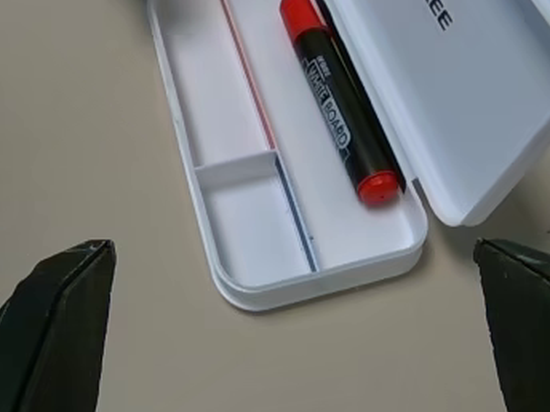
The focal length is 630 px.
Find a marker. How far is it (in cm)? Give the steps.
Pixel: (339, 109)
Endpoints: (318, 106), (358, 89)
Apparent size = √((358 - 318)² + (106 - 89)²) = 43 px
Real size ≈ 1.8 cm
Distance from the camera = focal length · real size / apparent size = 630 · 1.8 / 43 = 26.4 cm
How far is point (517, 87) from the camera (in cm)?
20.2
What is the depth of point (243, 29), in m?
0.316
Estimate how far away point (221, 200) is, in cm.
26.4
